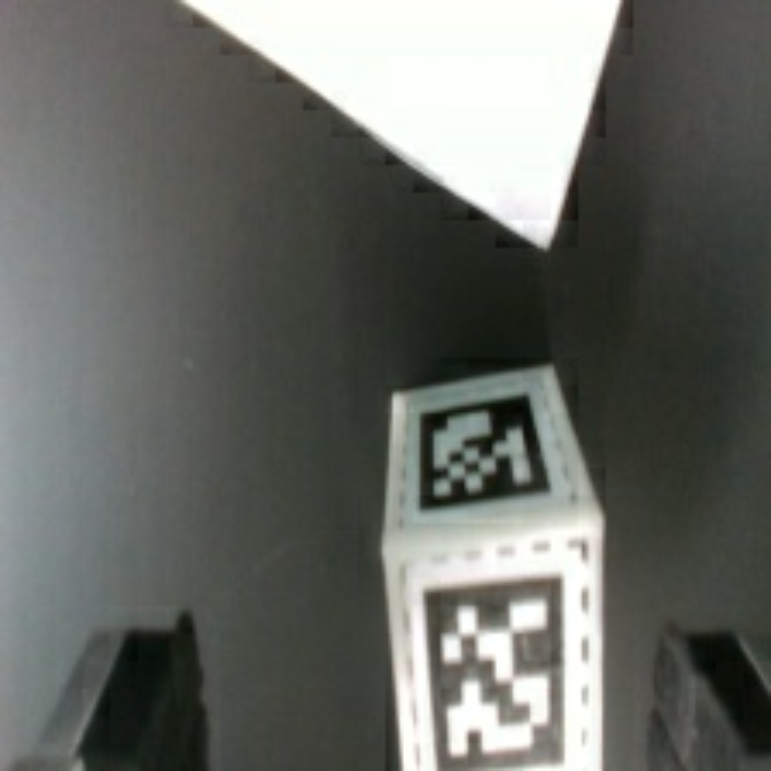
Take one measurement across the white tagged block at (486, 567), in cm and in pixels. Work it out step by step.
Real size ≈ 3.0 cm
Endpoints: (387, 567), (600, 567)
Size in the image = 600 - 387 = 213 px
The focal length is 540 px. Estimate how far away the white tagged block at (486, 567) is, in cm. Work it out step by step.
Distance = focal length * real size / size in the image = 540 * 3.0 / 213 = 7.6 cm
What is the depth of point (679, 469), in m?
0.106
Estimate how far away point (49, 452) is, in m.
0.113
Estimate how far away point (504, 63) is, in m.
0.090
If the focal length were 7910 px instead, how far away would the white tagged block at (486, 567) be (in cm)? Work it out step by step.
Distance = focal length * real size / size in the image = 7910 * 3.0 / 213 = 111.4 cm
